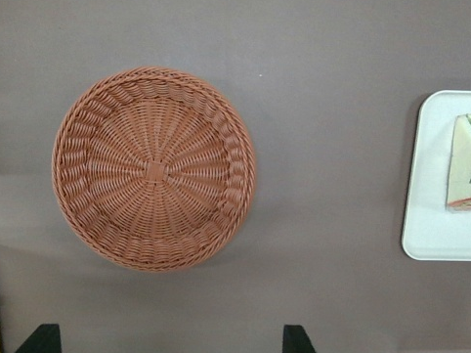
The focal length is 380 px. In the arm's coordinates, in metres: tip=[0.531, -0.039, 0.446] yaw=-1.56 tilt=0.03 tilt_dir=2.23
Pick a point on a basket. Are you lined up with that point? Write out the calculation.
Basket: at (153, 168)
Where the gripper would land: (199, 192)
Error right in the image ≈ -0.069 m
Error up in the image ≈ 0.038 m
Image right, in the arm's axes = (cos(yaw), sin(yaw)) = (cos(-1.56), sin(-1.56)) = (0.011, -1.000)
Image up, in the arm's axes = (-sin(yaw), cos(yaw)) = (1.000, 0.011)
Move = error right × image right + error up × image up = -0.069 × (0.011, -1.000) + 0.038 × (1.000, 0.011) = (0.037, 0.069) m
Goal = tip + move = (0.531, -0.039) + (0.037, 0.069) = (0.568, 0.030) m
Length of the move = √(0.037² + 0.069²) = 0.078 m
Lined up (within 0.02 m)? 0.078 ≥ 0.02, so no
